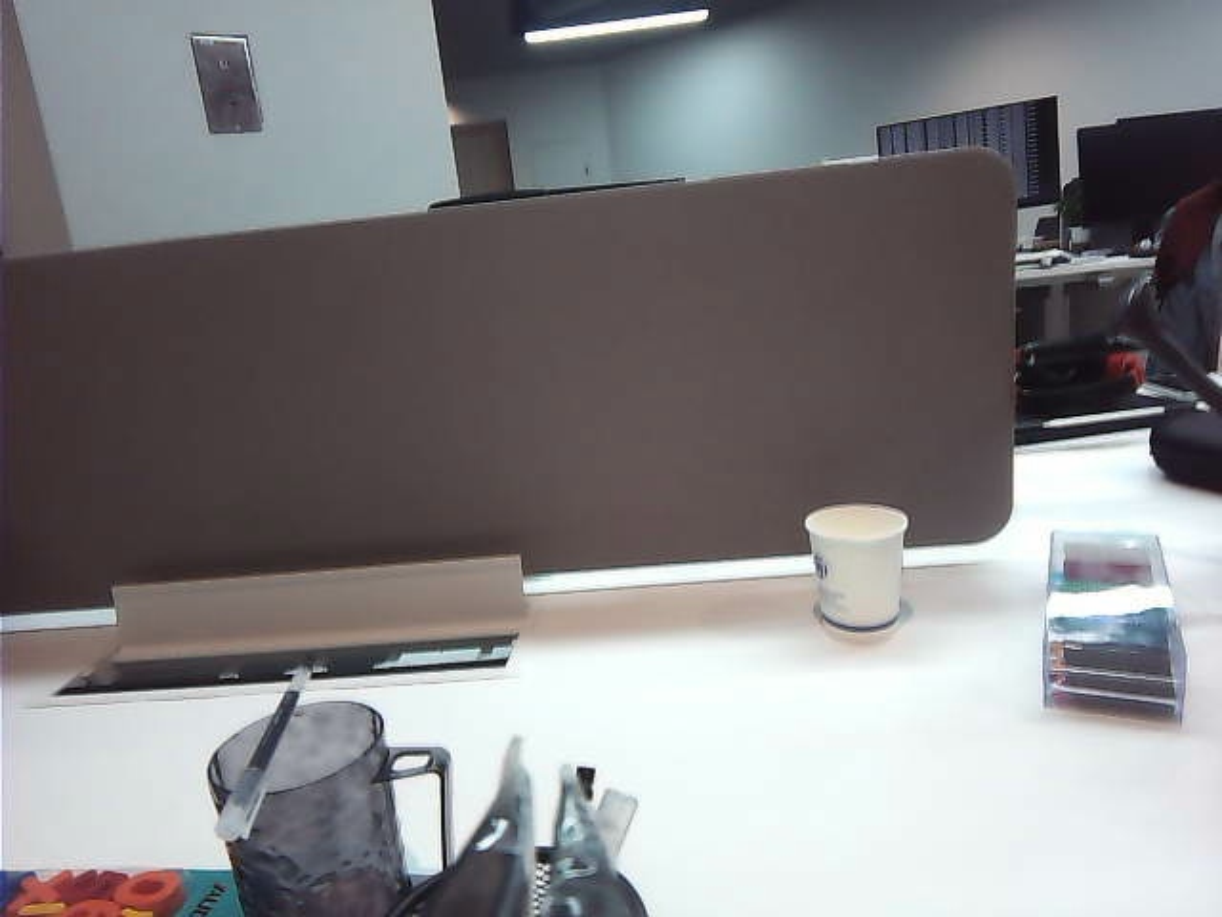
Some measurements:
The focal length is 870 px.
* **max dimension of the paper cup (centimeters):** 9
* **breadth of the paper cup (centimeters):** 6
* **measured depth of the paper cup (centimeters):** 62
